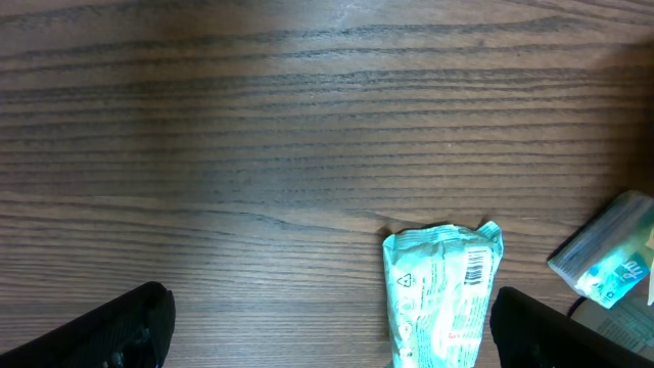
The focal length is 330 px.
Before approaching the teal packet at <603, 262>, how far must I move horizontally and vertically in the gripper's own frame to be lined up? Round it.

Right: 18 cm / down: 7 cm

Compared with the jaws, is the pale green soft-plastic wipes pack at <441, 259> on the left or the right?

Right

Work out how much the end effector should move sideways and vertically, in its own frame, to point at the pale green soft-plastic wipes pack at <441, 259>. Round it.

Right: 7 cm / down: 6 cm

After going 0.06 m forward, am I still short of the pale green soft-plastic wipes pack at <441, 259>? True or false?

True

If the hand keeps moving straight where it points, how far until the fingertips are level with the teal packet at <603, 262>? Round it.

Roughly 10 cm

